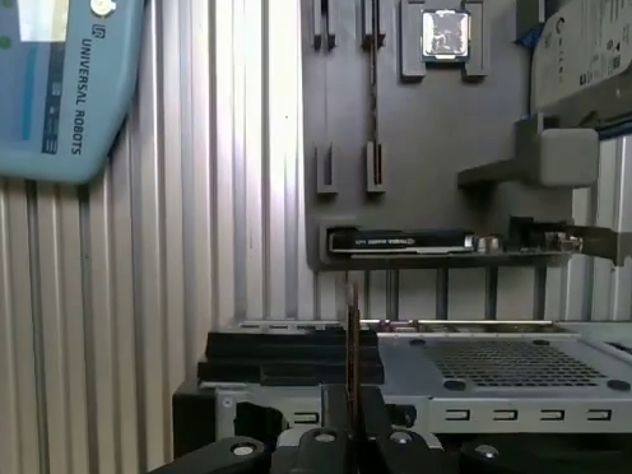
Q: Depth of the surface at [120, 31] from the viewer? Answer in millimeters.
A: 352
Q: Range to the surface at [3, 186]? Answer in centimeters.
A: 38.5
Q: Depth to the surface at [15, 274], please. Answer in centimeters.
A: 38.7
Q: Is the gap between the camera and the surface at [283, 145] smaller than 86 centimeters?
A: yep
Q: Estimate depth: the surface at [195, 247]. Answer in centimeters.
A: 39.0
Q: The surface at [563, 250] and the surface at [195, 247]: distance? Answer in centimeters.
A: 25.9
